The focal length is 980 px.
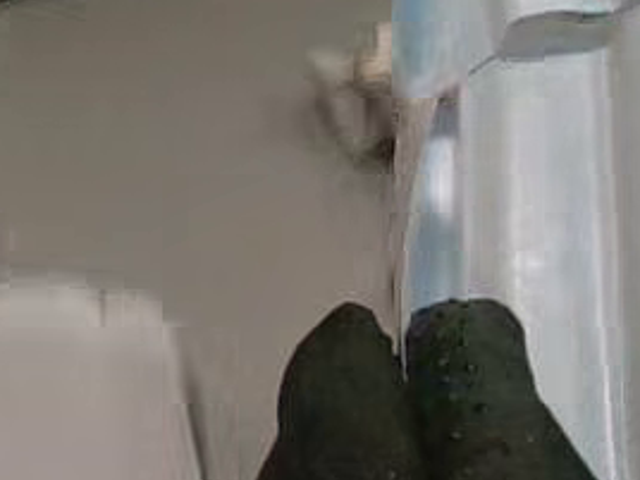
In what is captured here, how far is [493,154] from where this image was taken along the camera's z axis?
113mm

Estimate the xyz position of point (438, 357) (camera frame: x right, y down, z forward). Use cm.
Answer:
(1.0, 1.0, 7.8)

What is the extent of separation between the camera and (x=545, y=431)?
2.76 inches

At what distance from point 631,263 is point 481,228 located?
0.055ft

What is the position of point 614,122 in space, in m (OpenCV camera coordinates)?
(0.034, -0.013, 0.112)

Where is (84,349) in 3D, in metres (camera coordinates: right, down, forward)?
(-0.060, 0.028, 0.249)

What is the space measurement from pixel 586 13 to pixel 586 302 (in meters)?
0.037

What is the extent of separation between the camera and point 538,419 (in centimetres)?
7.1

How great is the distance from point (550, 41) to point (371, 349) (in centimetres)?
5.6

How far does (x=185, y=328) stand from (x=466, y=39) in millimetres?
217

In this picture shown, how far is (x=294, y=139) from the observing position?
0.455 m

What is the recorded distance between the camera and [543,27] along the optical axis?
4.67 inches

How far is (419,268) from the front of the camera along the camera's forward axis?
111 millimetres

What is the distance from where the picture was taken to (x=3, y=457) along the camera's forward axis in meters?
0.226

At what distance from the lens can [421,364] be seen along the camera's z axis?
80mm

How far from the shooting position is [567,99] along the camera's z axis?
0.377ft
